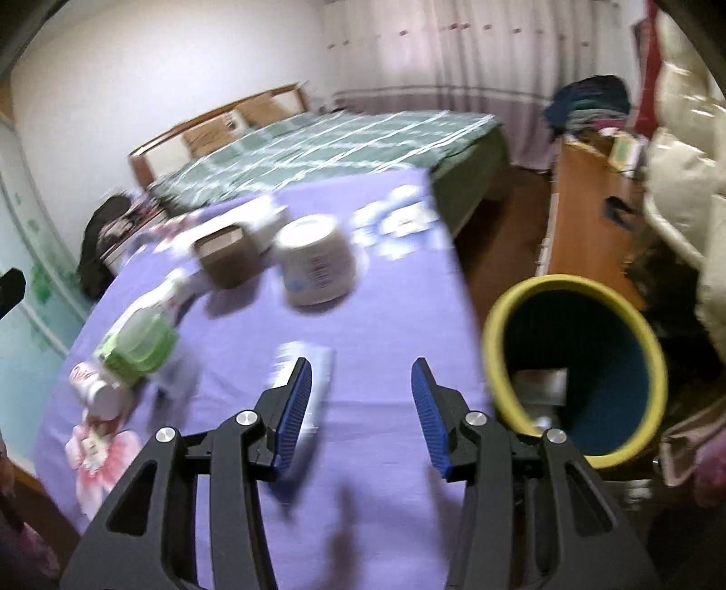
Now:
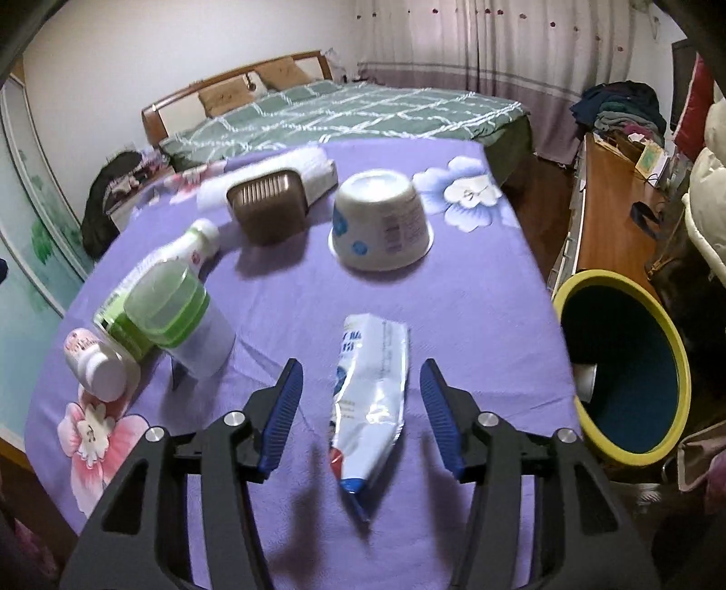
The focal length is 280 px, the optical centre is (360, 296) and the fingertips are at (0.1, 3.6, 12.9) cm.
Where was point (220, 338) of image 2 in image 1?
[191, 366]
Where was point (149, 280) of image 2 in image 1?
[131, 323]
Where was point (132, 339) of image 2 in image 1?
[124, 369]
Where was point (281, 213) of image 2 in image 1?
[235, 261]
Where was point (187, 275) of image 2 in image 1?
[157, 319]
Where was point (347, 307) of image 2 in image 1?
[286, 335]
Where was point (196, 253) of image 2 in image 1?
[172, 298]
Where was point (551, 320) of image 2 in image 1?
[468, 333]
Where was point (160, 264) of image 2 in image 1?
[139, 310]
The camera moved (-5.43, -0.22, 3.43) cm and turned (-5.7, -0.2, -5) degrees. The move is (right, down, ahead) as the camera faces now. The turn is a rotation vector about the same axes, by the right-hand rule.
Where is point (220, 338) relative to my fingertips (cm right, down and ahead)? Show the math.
Same point in image 1: (191, 366)
Lens distortion: too large to triangulate
Depth ≈ 17.2 cm
Right of the camera ≈ -9.5 cm
Down from the camera ≈ 2.9 cm
Offset = (right, down, depth) - fingertips = (-9.5, 2.9, 17.2) - (0.1, 3.6, 12.9) = (-9.6, -0.7, 4.3) cm
Between the fingers? no
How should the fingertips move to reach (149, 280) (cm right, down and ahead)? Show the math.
Same point in image 1: (131, 323)
Lens distortion: too large to triangulate
Depth ≈ 13.9 cm
Right of the camera ≈ -13.2 cm
Down from the camera ≈ -1.0 cm
Offset = (right, down, depth) - fingertips = (-13.2, -1.0, 13.9) - (0.1, 3.6, 12.9) = (-13.3, -4.6, 1.0) cm
Between the fingers? no
